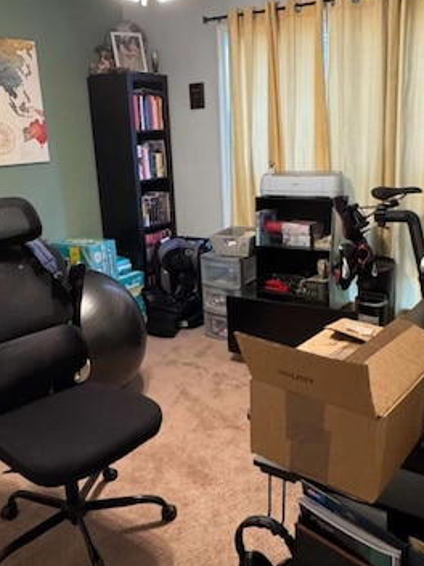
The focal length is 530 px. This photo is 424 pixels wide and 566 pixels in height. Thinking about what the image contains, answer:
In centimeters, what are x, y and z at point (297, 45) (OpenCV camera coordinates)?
(54, -148, 337)

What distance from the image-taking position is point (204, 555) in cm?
184

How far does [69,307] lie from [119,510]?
83 centimetres

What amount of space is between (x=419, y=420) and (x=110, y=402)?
114 cm

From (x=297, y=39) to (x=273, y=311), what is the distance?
1699mm

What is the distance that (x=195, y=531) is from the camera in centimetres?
196

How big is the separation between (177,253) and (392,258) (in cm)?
150

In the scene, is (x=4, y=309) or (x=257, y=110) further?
(x=257, y=110)

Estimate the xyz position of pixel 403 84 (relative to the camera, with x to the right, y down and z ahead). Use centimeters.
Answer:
(111, -114, 310)

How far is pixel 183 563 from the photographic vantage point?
5.95 feet

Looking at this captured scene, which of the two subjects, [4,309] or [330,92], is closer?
[4,309]

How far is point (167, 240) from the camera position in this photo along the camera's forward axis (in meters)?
4.09

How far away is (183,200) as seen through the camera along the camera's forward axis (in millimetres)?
4238

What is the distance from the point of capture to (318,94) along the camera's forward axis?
3.34 metres

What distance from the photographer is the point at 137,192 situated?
3.86 m

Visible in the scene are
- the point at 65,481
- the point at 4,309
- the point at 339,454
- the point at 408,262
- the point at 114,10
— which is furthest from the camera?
the point at 114,10

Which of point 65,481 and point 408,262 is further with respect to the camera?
point 408,262

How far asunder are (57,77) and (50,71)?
60mm

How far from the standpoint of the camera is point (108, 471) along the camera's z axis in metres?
2.26

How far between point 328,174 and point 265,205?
1.52ft

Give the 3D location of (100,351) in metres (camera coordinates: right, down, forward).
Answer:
(-0.58, 0.36, 2.79)

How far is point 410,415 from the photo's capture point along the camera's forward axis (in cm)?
103

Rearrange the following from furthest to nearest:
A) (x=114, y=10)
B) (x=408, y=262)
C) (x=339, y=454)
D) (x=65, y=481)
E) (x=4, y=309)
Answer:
(x=114, y=10)
(x=408, y=262)
(x=4, y=309)
(x=65, y=481)
(x=339, y=454)
